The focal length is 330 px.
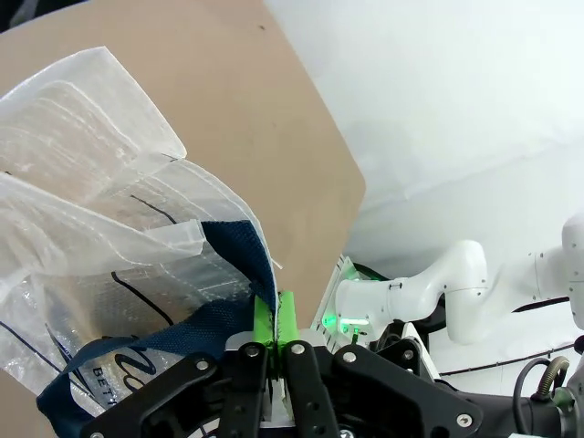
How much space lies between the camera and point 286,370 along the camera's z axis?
0.094 meters

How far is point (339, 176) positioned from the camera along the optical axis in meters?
0.701

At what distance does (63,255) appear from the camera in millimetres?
243

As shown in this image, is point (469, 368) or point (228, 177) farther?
point (469, 368)

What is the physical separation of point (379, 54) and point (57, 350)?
1.191 m

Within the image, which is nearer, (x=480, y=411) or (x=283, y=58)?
(x=480, y=411)

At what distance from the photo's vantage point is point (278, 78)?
1.931 ft

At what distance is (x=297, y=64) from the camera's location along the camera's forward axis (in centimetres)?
65.5

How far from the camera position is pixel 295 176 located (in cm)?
57.0

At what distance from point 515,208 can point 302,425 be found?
154.4 centimetres

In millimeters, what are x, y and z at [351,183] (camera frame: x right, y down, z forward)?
(137, -91, 743)

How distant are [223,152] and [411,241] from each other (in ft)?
4.554

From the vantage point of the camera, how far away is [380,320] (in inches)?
31.02

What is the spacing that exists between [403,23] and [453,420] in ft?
3.798

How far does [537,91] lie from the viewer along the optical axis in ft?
2.897

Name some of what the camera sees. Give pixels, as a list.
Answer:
- crinkly translucent bag (100,220)

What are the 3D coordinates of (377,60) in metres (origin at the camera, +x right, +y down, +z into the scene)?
(0.304, -0.580, 1.053)

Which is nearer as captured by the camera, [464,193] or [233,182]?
[233,182]
